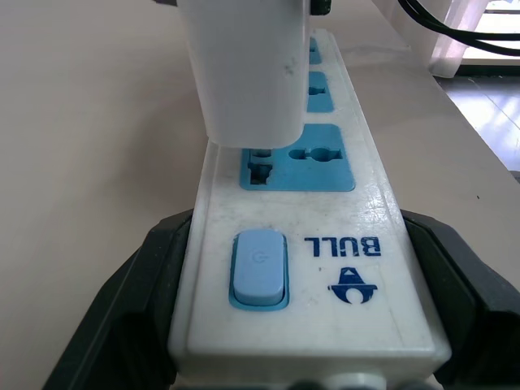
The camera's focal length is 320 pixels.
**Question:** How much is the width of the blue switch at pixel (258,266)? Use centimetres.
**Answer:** 1.3 cm

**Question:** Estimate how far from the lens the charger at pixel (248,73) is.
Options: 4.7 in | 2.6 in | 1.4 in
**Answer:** 2.6 in

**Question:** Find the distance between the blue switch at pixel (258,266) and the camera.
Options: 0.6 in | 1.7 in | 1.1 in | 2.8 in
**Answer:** 2.8 in

